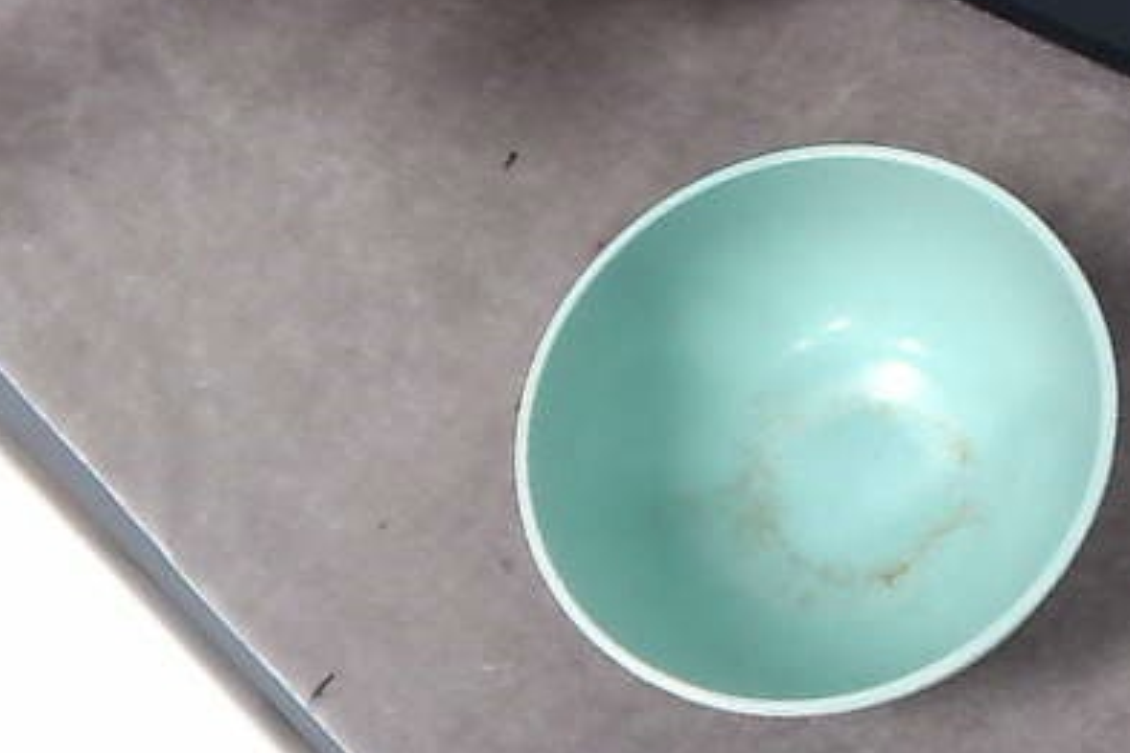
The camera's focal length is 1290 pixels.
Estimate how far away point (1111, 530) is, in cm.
28.2
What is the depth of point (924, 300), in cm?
29.0
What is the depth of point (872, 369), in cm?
30.5
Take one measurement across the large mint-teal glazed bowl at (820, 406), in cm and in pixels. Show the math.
True span ≈ 12.1 cm
Opposite edges: (518, 429), (1114, 429)
Span in the image = 1114 − 518 = 596 px
